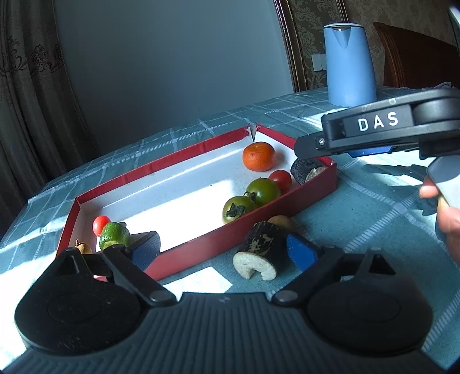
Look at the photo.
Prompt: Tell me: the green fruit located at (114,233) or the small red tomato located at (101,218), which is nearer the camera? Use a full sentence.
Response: The nearer to the camera, of the green fruit located at (114,233) and the small red tomato located at (101,218), is the green fruit.

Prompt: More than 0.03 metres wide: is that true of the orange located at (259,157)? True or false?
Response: True.

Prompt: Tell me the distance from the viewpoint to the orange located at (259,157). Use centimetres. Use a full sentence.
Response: The estimated depth of the orange located at (259,157) from the camera is 26.8 centimetres.

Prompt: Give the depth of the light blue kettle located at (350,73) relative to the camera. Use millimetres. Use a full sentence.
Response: Measured from the camera, the light blue kettle located at (350,73) is 421 millimetres away.

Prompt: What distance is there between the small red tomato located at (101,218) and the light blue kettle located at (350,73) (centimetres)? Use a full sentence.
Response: The straight-line distance between the small red tomato located at (101,218) and the light blue kettle located at (350,73) is 60.0 centimetres.

